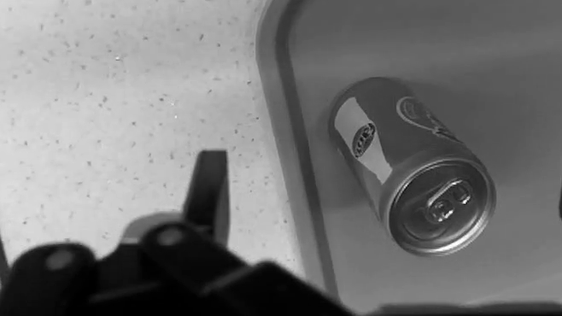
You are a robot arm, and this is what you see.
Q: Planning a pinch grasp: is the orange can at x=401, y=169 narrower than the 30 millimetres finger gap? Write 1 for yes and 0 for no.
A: 0
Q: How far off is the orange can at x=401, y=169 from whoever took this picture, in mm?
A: Approximately 290 millimetres
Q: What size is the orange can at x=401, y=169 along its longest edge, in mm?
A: Approximately 112 millimetres
